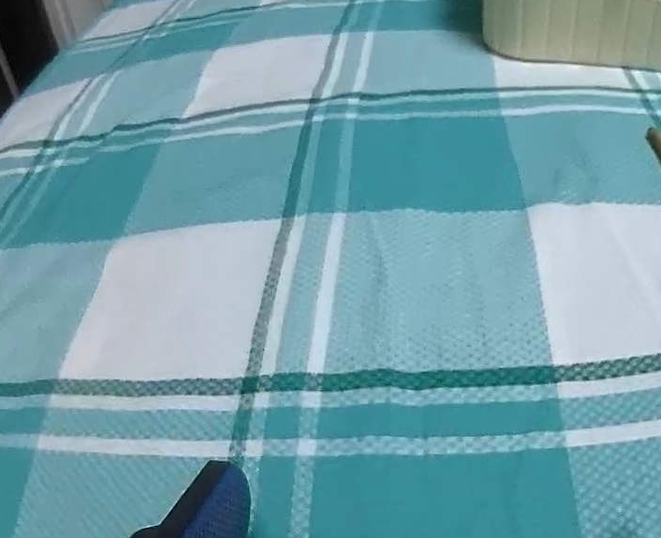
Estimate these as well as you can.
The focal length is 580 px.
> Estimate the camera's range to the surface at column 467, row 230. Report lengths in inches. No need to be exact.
8 in.
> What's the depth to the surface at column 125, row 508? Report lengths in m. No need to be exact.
0.16 m.
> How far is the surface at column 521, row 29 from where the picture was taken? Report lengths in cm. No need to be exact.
29 cm.
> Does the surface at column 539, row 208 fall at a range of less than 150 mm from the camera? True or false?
False.
